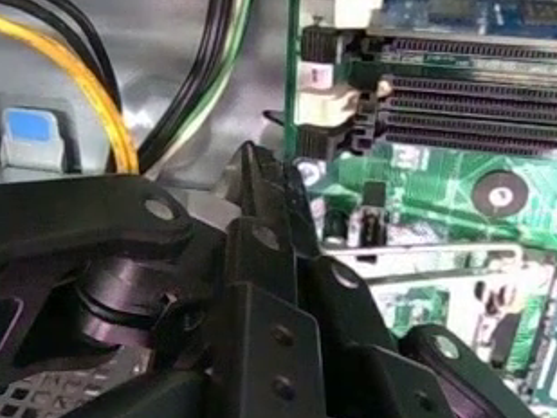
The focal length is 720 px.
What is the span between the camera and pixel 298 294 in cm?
12.0

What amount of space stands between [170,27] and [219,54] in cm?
2.3

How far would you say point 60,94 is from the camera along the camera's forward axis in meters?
0.185

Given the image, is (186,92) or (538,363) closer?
(186,92)

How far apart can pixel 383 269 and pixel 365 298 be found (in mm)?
48

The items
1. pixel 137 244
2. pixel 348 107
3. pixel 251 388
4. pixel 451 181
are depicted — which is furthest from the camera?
pixel 451 181

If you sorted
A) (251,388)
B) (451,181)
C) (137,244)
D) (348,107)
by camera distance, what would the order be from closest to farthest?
(251,388)
(137,244)
(348,107)
(451,181)

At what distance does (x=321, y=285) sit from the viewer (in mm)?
119

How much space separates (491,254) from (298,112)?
0.197 ft

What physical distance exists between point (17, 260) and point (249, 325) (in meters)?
0.030

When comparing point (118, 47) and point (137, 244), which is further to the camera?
point (118, 47)

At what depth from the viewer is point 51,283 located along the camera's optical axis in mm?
96

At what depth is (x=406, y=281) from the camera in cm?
17.1

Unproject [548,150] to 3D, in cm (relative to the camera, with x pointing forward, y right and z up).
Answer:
(15.2, 5.5, 1.2)

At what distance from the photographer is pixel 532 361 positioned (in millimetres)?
183

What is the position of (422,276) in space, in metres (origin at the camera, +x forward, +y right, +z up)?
(0.173, 0.034, -0.016)

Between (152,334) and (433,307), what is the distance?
3.49 inches

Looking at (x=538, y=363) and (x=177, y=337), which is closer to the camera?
(x=177, y=337)

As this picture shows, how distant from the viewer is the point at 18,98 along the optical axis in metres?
0.188

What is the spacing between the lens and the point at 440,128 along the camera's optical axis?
0.154 m

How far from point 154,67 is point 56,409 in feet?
0.292

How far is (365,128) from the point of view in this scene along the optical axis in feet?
0.484

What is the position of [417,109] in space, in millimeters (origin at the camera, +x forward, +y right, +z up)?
(153, 28, 21)
